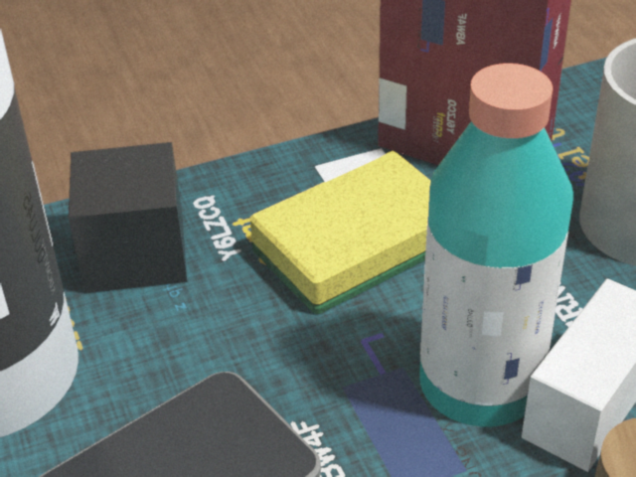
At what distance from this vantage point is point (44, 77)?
2.119 m

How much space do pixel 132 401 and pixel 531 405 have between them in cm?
18.2

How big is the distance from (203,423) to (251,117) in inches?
60.04

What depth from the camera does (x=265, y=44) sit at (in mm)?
2183

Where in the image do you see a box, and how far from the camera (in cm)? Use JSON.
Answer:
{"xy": [585, 380], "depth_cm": 48.1}

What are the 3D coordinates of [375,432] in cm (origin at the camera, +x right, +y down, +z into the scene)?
(2.6, 8.7, 51.7)

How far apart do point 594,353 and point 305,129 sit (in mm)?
1511

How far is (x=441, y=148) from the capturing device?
2.128 feet

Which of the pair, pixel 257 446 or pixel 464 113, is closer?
pixel 257 446

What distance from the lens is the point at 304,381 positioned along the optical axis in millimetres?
540

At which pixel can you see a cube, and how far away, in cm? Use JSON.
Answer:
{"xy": [126, 217], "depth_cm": 55.8}

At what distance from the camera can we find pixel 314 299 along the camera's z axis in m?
0.565

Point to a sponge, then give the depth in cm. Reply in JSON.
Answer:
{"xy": [346, 232], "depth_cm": 58.1}

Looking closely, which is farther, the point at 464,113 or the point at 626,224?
the point at 464,113

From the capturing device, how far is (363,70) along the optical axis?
2110mm

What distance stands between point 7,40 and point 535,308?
191.8cm

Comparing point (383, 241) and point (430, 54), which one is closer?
point (383, 241)

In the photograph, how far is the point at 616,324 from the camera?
0.504 meters

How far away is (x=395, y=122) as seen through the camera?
655 millimetres

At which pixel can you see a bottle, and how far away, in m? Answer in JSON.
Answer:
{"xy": [494, 251], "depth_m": 0.447}

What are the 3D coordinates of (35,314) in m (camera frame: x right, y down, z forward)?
(-0.122, 0.033, 0.496)
